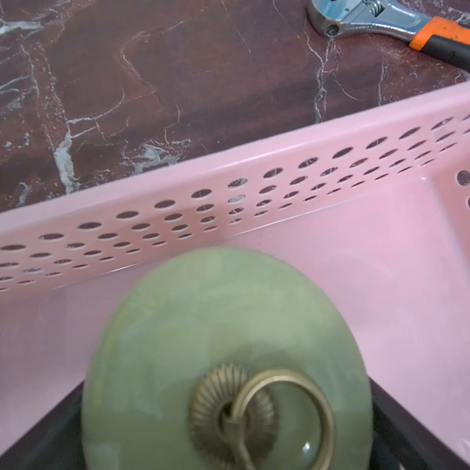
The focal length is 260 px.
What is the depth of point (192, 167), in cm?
9.0
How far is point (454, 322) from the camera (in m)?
0.157
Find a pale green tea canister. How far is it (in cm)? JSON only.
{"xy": [216, 325], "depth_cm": 6.9}
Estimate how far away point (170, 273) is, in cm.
7.8
